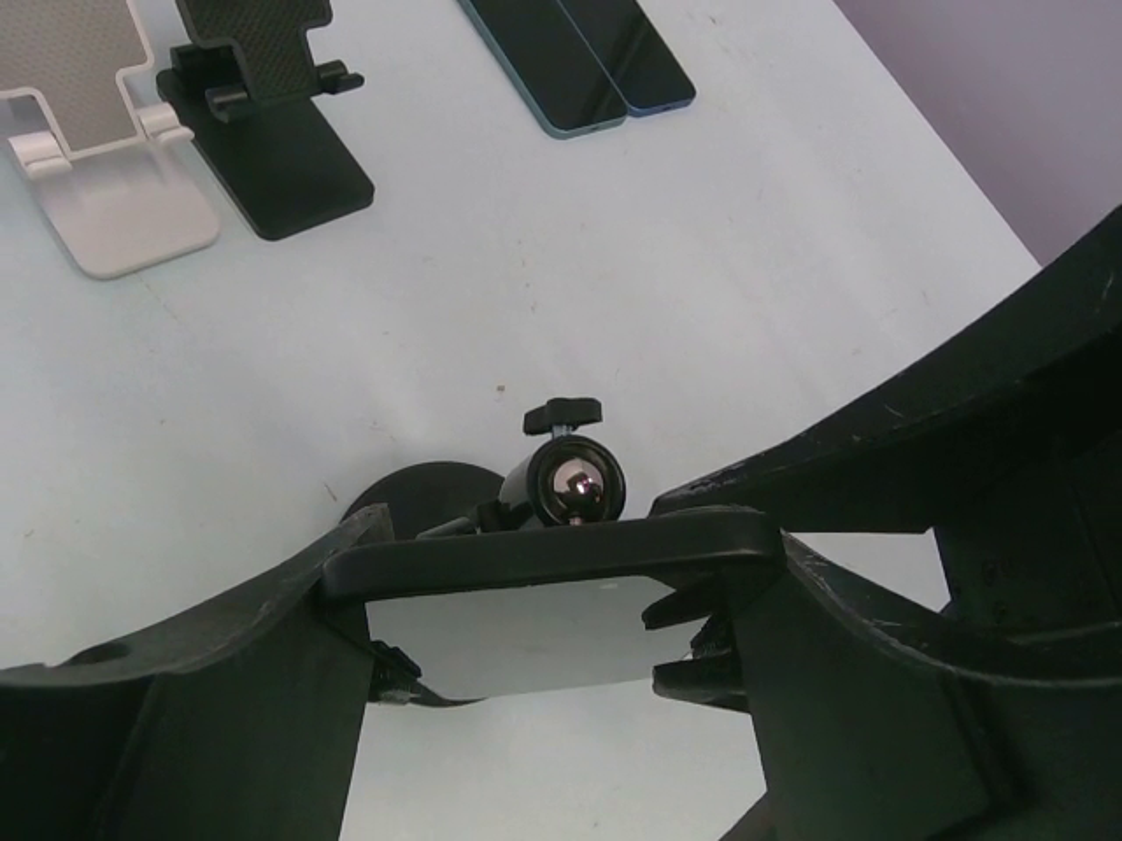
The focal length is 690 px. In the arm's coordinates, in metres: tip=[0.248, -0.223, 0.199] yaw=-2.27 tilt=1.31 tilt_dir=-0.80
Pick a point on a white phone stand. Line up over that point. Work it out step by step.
White phone stand: pixel (114, 191)
Spot straight below the gripper: (532, 529)
Error right in the image ≈ -0.166 m
Error up in the image ≈ 0.195 m
Image right, in the arm's axes = (cos(yaw), sin(yaw)) = (cos(-2.27), sin(-2.27)) = (-0.644, -0.765)
Image up, in the arm's axes = (-sin(yaw), cos(yaw)) = (0.765, -0.644)
Move = error right · image right + error up · image up = -0.166 · (-0.644, -0.765) + 0.195 · (0.765, -0.644) = (0.256, 0.001) m
Target = tip + move = (0.248, -0.223) + (0.256, 0.001) = (0.504, -0.222) m
Length of the move = √(0.256² + 0.001²) = 0.256 m
Already lined up (within 0.02 m)? 0.256 ≥ 0.02, so no
